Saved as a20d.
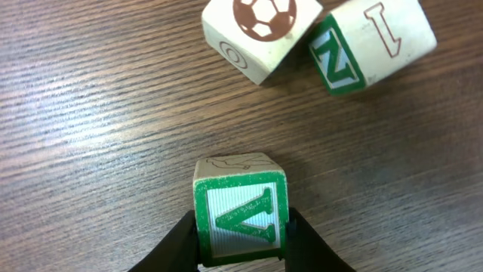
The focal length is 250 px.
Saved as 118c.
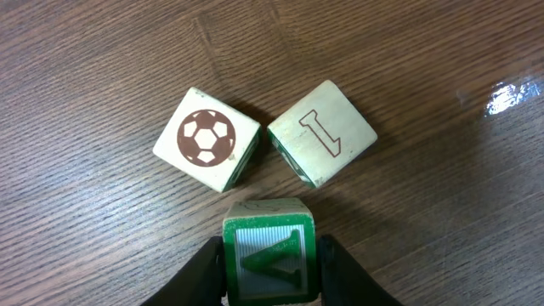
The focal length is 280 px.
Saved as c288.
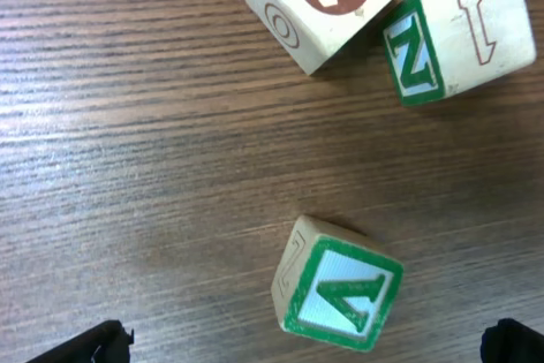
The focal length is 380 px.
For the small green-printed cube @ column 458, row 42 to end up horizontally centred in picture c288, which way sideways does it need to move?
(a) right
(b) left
(b) left
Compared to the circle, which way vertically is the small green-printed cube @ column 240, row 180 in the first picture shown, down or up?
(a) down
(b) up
(a) down
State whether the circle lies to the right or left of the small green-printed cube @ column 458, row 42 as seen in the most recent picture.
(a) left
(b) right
(a) left
